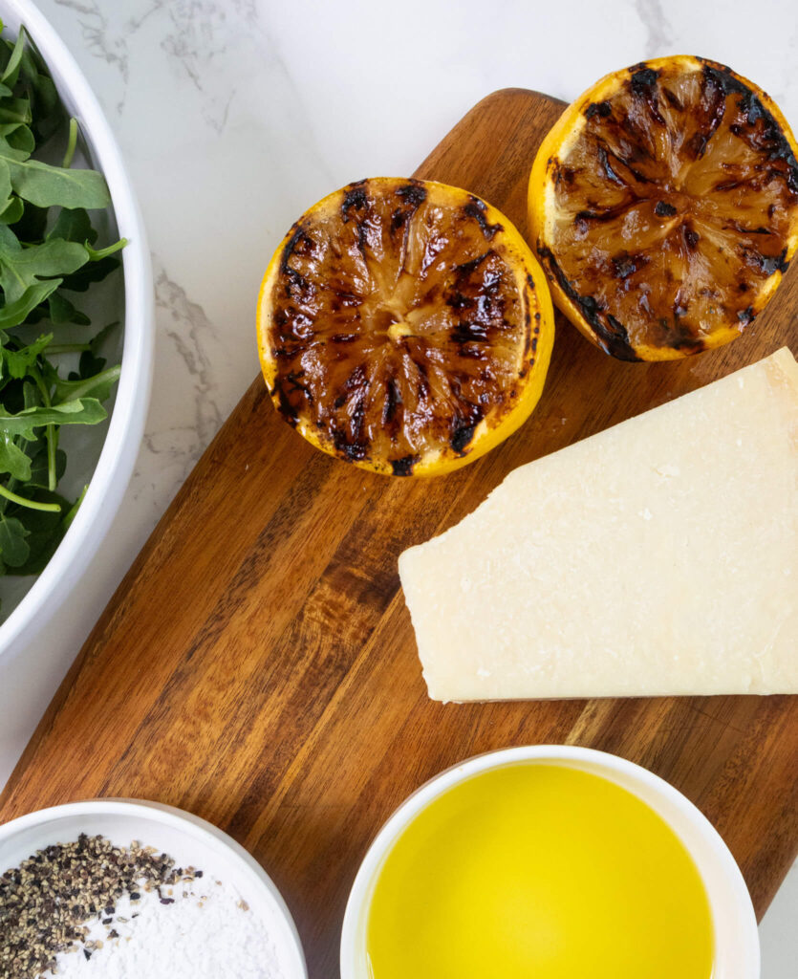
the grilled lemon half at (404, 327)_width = 6 cm
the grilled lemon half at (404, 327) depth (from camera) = 28 cm
